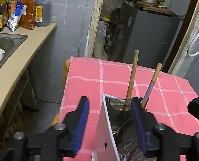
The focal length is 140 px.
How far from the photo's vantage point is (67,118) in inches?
3.84

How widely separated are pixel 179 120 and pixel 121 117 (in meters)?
0.292

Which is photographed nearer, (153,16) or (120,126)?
(120,126)

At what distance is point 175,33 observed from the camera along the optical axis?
120.5cm

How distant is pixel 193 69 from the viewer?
0.940 meters

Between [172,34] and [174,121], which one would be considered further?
[172,34]

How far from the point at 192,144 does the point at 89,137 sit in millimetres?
255

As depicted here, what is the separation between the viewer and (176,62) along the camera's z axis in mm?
1011

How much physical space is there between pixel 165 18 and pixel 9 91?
1323 millimetres

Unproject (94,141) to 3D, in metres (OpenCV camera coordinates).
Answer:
(-0.014, 0.134, 0.282)

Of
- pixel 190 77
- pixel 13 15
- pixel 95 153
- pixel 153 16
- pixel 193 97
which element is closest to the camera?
pixel 95 153

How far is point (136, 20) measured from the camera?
111.5 cm

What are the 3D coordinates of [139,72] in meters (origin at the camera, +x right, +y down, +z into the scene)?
(0.144, -0.028, 0.495)

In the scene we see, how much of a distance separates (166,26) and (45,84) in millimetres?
1223

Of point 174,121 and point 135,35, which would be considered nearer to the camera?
point 174,121

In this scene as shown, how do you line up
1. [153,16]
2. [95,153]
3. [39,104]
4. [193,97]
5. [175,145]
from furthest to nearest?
[39,104]
[153,16]
[193,97]
[95,153]
[175,145]

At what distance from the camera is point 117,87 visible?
411 mm

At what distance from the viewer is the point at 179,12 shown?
45.74 inches

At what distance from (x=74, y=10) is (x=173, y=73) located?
3.012 feet

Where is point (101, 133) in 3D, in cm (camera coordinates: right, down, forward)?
(0.2, 7.2, 18.1)

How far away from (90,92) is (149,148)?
12.55 inches

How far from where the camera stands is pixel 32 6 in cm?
57.4

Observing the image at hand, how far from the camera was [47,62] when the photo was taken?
3.117 feet
